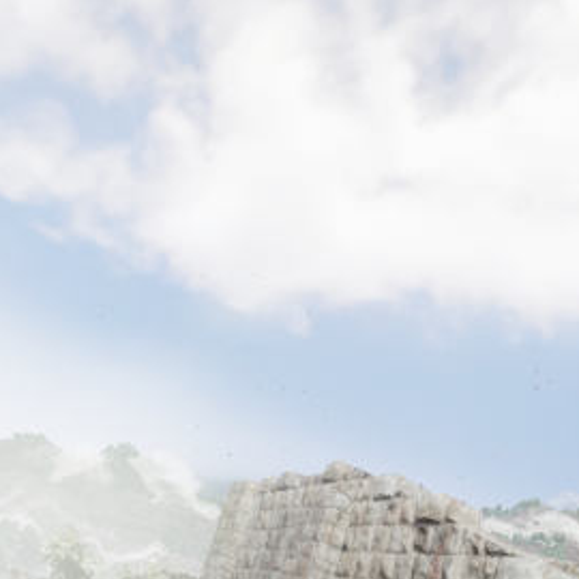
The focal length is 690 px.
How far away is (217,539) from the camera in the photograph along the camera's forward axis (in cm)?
1737

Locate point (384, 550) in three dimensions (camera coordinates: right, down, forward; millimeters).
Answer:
(1505, 4442, 11344)

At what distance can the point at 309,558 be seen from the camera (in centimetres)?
1251

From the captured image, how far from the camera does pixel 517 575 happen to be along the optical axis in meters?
8.60

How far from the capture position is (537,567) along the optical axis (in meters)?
8.42

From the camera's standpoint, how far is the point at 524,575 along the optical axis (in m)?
8.52

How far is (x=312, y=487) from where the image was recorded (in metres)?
14.8

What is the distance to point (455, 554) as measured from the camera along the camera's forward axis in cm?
985

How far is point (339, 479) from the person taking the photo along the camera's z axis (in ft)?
45.6

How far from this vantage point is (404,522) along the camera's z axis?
1128 cm

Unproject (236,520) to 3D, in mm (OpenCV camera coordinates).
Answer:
(-1413, 6015, 16902)

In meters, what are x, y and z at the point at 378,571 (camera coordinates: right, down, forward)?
(1.39, 4.75, 11.20)
